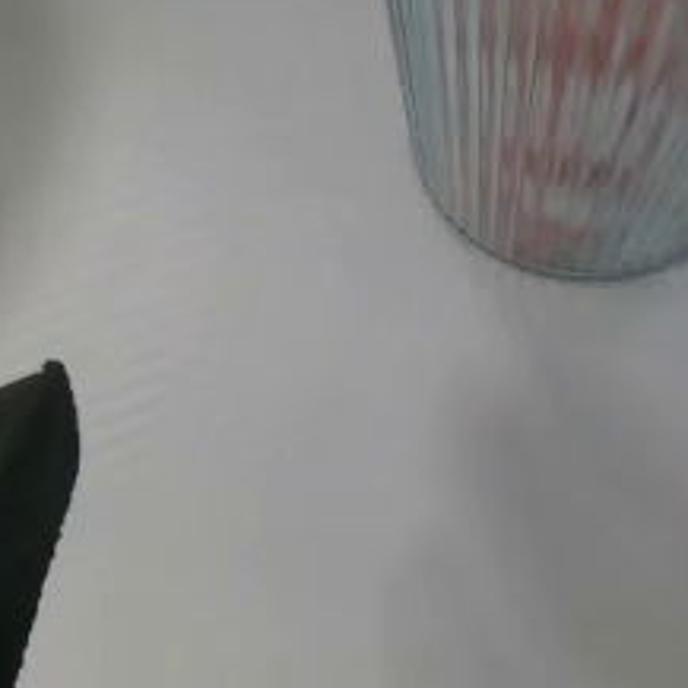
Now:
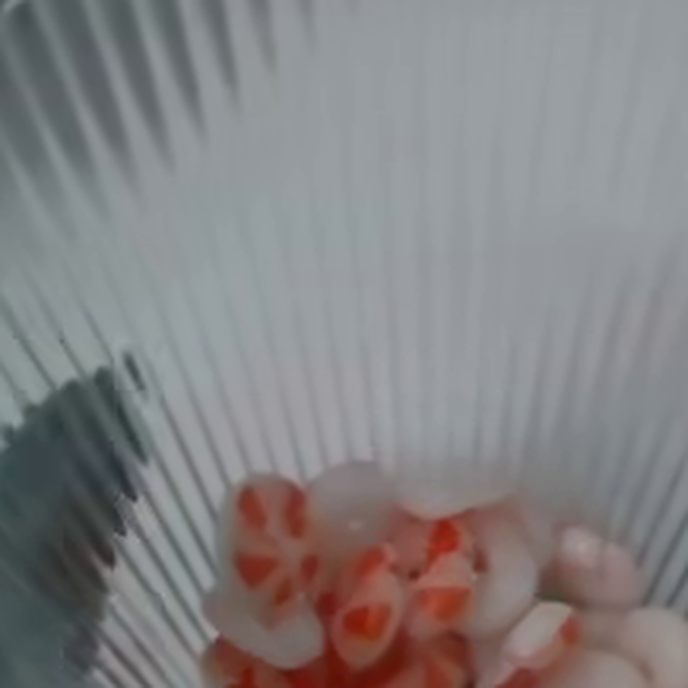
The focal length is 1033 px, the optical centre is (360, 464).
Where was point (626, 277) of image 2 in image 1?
out of view
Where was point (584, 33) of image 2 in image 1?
out of view
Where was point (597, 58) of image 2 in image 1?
out of view
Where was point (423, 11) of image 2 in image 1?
out of view
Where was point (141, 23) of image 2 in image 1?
out of view
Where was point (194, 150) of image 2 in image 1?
out of view
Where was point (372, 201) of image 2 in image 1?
out of view
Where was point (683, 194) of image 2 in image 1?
out of view
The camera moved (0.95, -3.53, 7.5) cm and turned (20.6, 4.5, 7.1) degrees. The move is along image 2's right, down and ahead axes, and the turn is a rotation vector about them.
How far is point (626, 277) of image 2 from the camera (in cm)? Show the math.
Match in image 1: out of view, so can't triangulate
Depth ≈ 13.9 cm
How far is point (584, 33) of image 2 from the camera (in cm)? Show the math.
Match in image 1: out of view, so can't triangulate
Depth ≈ 12.4 cm
